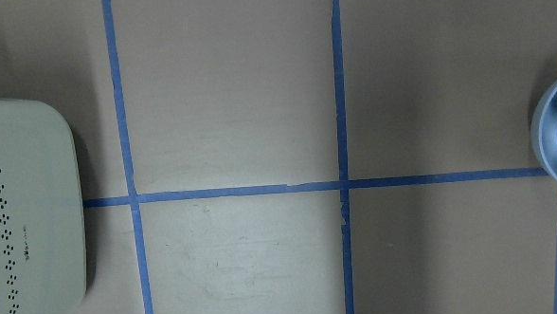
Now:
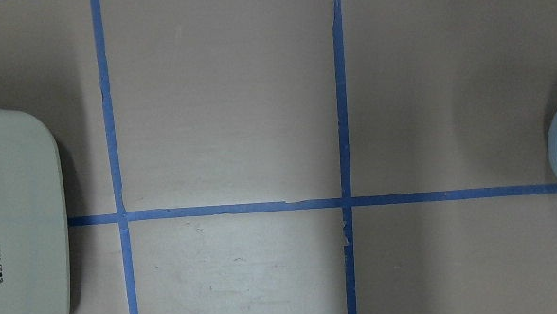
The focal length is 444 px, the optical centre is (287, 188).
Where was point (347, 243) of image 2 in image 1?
[344, 222]
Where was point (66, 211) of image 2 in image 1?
[82, 194]
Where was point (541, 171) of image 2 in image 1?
[525, 155]
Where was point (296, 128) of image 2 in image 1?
[296, 116]
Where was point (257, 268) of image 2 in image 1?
[260, 246]
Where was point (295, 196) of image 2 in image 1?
[295, 180]
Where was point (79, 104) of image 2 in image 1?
[91, 93]
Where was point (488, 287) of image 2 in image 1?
[474, 263]
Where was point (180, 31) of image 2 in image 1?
[186, 24]
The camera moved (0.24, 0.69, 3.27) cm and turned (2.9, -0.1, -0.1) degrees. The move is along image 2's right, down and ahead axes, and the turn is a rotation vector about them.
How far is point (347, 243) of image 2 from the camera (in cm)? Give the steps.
In image 1: (344, 222)
Lens distortion: small
Without the rotation = (344, 222) rotated by (-2.9, 0.1, 0.1) degrees = (345, 245)
Disparity in x = 345 − 347 = -2 px, too small to triangulate
Depth ≈ 47.8 cm
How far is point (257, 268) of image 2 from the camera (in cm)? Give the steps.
In image 1: (260, 246)
Lens distortion: small
Without the rotation = (260, 246) rotated by (-2.9, 0.1, 0.1) degrees = (260, 269)
Disparity in x = 260 − 257 = 3 px, too small to triangulate
Depth ≈ 48.8 cm
